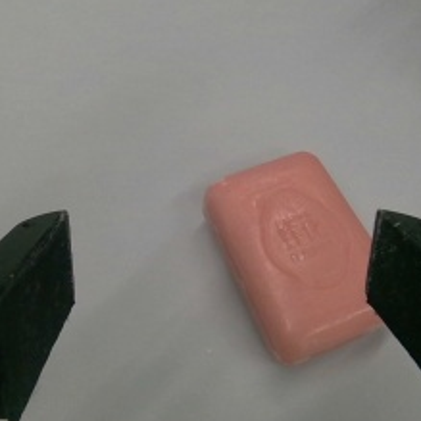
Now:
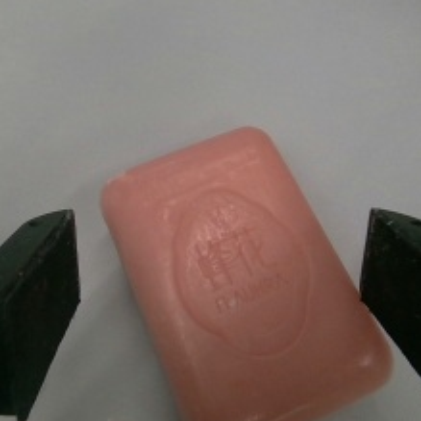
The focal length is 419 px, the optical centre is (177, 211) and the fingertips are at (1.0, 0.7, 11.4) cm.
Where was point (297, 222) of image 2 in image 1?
[339, 210]
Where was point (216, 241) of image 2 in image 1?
[288, 220]
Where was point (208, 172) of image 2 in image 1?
[280, 178]
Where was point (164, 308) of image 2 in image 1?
[256, 261]
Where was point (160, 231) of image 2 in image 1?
[251, 213]
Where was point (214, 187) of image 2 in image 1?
[284, 187]
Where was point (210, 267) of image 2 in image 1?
[285, 235]
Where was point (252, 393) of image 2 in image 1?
[317, 310]
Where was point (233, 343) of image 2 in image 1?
[303, 281]
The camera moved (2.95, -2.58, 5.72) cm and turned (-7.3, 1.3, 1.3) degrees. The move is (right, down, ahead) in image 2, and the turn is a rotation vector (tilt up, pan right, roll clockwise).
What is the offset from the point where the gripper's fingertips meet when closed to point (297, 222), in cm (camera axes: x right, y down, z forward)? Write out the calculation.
Same point in image 1: (339, 210)
Lens distortion: small
Without the rotation = (339, 210) rotated by (7.3, -1.3, -1.3) degrees = (329, 153)
Parallax in y = 153 - 222 = -69 px
Pixels from centre = 153 - 211 = -58 px
Depth = (focal length * move down - pixels from centre * move ahead) / parallax = (419 * (-2.58) - (-58) * 5.72) / (-69) = (-1081.02 - (-331.76)) / (-69) = -749.26 / (-69) = 10.9 cm
Right of the camera = (x - centre x) * depth / focal length = (297 - 177) * 10.9 / 419 = 3.1 cm
Down from the camera = (y - centre y) * depth / focal length = (222 - 211) * 10.9 / 419 = 0.3 cm
Offset = (right, down, depth) - fingertips = (3.1, 0.3, 10.9) - (1.0, 0.7, 11.4) = (2.1, -0.4, -0.5) cm
Is that point where the fingertips would close? maybe
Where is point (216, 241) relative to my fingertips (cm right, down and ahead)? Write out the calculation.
Same point in image 1: (288, 220)
Lens distortion: small
Without the rotation = (288, 220) rotated by (7.3, -1.3, -1.3) degrees = (278, 164)
Parallax in y = 164 - 241 = -77 px
Pixels from centre = 164 - 211 = -47 px
Depth = (focal length * move down - pixels from centre * move ahead) / parallax = (419 * (-2.58) - (-47) * 5.72) / (-77) = (-1081.02 - (-268.84)) / (-77) = -812.18 / (-77) = 10.5 cm
Right of the camera = (x - centre x) * depth / focal length = (216 - 177) * 10.5 / 419 = 1.0 cm
Down from the camera = (y - centre y) * depth / focal length = (241 - 211) * 10.5 / 419 = 0.8 cm
Offset = (right, down, depth) - fingertips = (1.0, 0.8, 10.5) - (1.0, 0.7, 11.4) = (0.0, 0.1, -0.9) cm
Is that point where the fingertips would close? yes
